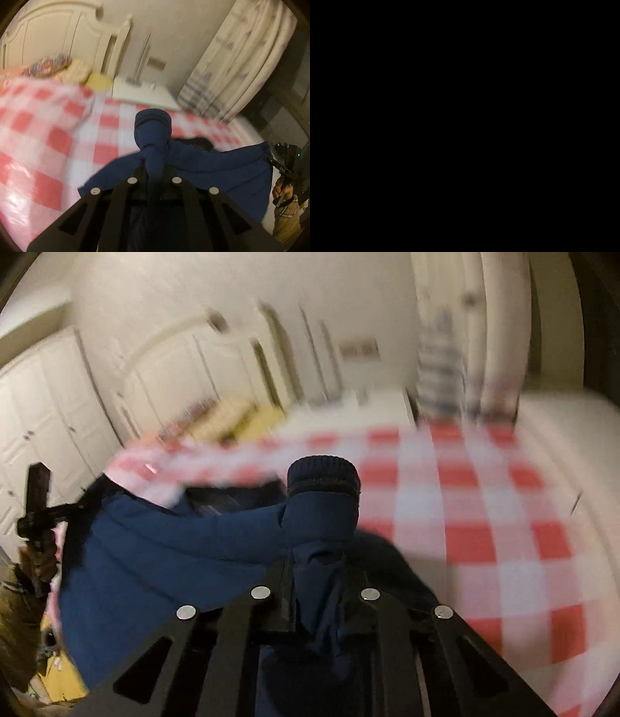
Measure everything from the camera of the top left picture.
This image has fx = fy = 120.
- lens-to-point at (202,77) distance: 82.8 cm
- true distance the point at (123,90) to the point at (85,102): 51.7 cm
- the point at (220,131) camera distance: 56.3 cm
